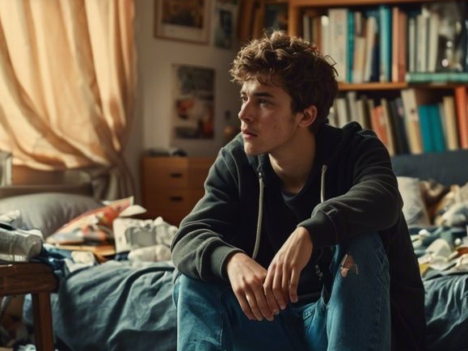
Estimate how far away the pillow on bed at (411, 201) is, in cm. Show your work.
Opposite edges: (408, 177), (418, 227)
True span ≈ 18.9 cm
Apparent span = √((418 − 408)² + (227 − 177)²) = 51 px
Focal length ≈ 980 px
Distance from the camera = focal length × true span / apparent span = 980 × 18.9 / 51 = 363.2 cm
